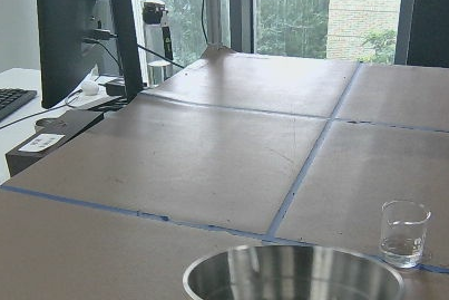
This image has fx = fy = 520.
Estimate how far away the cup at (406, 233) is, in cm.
53.2
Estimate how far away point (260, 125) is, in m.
0.928
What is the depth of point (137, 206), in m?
0.681
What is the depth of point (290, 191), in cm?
71.3
